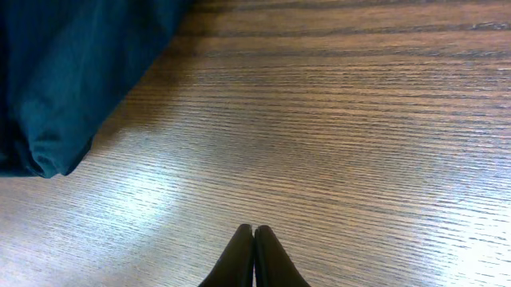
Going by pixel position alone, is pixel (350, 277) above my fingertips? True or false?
False
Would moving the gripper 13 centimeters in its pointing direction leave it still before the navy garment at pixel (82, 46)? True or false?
False
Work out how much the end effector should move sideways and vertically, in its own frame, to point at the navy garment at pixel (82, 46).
Left: 8.2 centimeters and up: 6.2 centimeters
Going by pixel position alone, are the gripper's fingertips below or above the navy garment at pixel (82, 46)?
Below
